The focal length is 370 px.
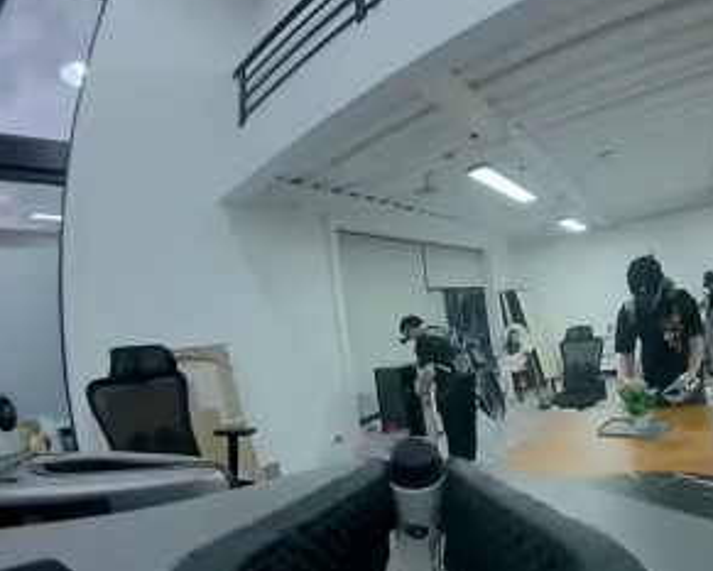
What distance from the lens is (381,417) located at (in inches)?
158.34

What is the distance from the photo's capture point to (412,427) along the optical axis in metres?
3.785

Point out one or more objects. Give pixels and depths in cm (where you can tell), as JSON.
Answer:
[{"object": "pen", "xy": [415, 562]}, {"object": "wooden table", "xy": [655, 434], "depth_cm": 141.3}]

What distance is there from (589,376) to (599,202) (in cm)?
296.5

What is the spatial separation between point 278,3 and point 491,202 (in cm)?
358.4

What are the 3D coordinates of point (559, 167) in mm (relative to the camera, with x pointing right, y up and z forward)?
(2273, 1351, 3694)

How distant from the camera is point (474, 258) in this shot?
658.8 centimetres

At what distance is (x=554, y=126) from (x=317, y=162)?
2.173 meters

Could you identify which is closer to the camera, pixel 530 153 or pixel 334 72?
pixel 334 72

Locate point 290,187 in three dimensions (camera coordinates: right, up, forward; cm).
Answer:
(-69.4, 100.4, 379.2)

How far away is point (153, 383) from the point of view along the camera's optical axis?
6.178ft

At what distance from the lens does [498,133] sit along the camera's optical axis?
264.1cm

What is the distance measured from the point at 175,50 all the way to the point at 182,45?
0.104 metres

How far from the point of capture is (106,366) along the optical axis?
8.413ft

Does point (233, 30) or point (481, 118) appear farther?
point (233, 30)

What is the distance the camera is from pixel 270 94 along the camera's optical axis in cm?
302.6

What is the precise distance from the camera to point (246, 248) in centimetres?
347.7

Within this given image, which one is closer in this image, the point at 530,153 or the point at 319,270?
the point at 530,153
